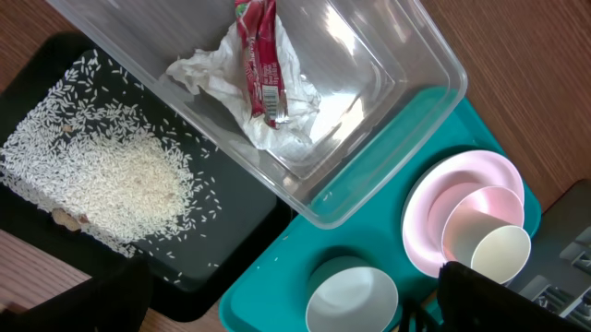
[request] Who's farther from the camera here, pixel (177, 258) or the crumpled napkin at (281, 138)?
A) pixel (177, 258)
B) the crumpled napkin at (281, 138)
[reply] A) pixel (177, 258)
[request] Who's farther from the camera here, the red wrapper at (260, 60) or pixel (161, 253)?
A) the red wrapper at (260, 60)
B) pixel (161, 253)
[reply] B) pixel (161, 253)
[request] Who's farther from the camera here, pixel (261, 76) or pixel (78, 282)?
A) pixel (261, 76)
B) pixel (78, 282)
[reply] B) pixel (78, 282)
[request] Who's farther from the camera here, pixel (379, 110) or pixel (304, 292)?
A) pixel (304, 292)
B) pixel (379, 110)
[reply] A) pixel (304, 292)
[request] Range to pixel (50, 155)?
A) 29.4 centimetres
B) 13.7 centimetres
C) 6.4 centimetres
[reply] A) 29.4 centimetres
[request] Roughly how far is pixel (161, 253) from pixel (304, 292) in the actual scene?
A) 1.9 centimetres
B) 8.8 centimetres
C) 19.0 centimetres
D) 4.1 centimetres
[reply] C) 19.0 centimetres
